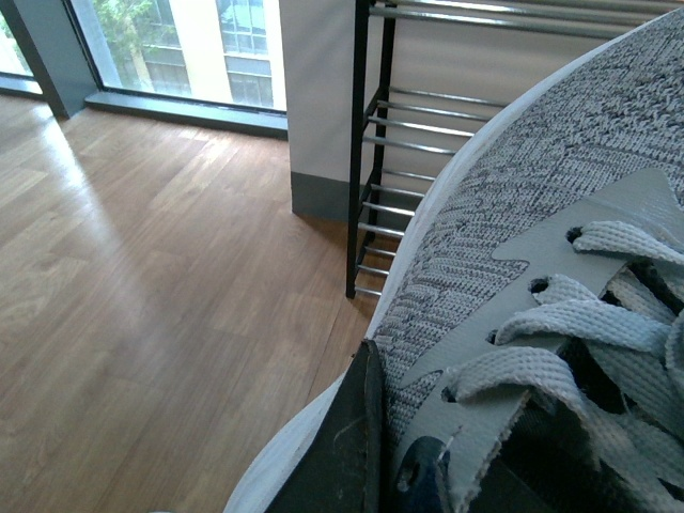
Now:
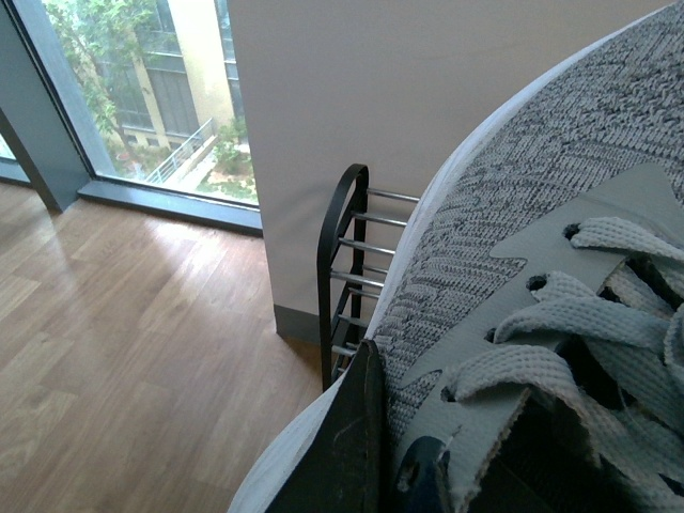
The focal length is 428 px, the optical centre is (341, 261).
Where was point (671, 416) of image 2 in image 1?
on the gripper
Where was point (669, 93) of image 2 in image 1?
moved
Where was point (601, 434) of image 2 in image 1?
on the gripper
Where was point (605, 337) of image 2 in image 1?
on the gripper
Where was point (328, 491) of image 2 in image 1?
on the gripper
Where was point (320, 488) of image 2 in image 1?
on the gripper
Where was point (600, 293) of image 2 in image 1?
on the gripper
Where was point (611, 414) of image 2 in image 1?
on the gripper
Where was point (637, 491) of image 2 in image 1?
on the gripper
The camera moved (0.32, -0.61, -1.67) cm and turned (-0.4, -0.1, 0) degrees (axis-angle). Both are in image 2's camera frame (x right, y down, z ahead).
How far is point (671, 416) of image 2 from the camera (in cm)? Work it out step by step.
Same point in image 1: it moves with the camera, so can't triangulate
Estimated depth ≈ 7.1 cm
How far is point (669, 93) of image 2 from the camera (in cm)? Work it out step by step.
Same point in image 1: it moved, so can't triangulate
Estimated depth ≈ 9.5 cm
